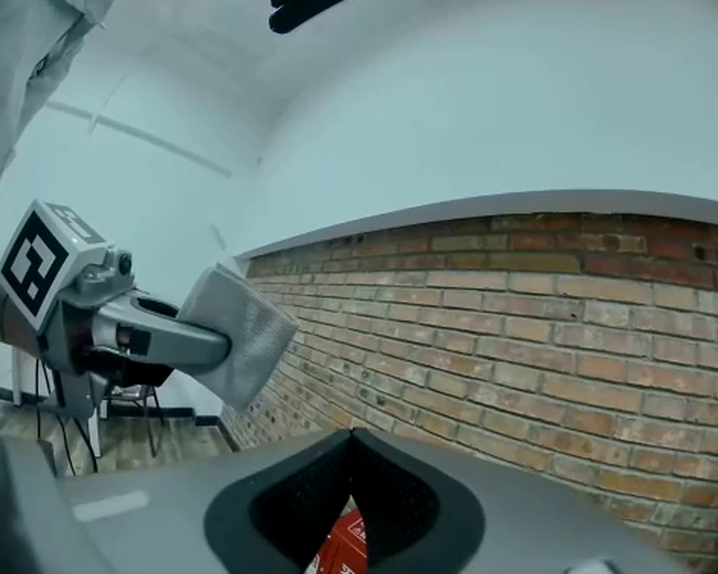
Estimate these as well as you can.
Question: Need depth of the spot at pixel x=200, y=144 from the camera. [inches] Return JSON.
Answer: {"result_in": 62.2}

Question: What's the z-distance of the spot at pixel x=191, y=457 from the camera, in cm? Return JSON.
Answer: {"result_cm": 106.0}

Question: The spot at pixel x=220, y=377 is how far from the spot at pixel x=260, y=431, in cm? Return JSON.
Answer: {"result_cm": 128.4}

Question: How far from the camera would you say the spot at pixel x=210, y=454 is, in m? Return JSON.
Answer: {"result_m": 1.161}

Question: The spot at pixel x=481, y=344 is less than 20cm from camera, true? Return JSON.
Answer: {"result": false}

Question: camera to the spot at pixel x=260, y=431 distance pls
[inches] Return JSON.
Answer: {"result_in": 43.4}

